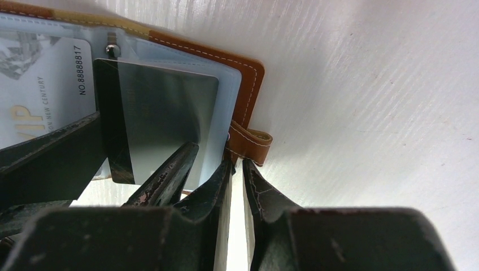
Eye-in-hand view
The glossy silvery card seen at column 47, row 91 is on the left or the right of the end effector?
Left.
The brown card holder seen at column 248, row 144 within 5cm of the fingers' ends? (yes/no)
Yes.
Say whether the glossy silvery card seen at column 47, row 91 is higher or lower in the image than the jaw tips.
Higher.
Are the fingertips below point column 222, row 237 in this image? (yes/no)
No.
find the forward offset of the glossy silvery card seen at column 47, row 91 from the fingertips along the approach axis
0.9cm.
